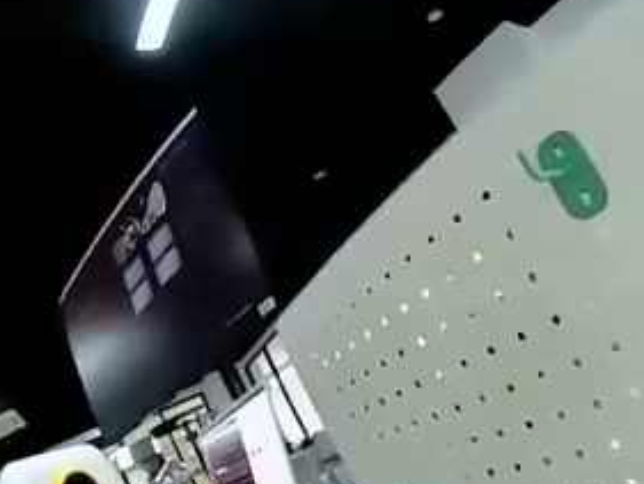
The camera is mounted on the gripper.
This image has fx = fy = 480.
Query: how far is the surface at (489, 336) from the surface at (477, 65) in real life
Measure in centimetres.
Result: They're about 294.8 centimetres apart.
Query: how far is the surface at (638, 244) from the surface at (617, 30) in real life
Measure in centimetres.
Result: They're about 10.2 centimetres apart.
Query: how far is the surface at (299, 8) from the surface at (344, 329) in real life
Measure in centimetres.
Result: They're about 244.8 centimetres apart.
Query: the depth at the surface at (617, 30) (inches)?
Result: About 7.0 inches.
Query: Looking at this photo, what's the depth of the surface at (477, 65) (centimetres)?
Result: About 283.1 centimetres from the camera.
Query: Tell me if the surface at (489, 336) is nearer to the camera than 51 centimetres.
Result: yes
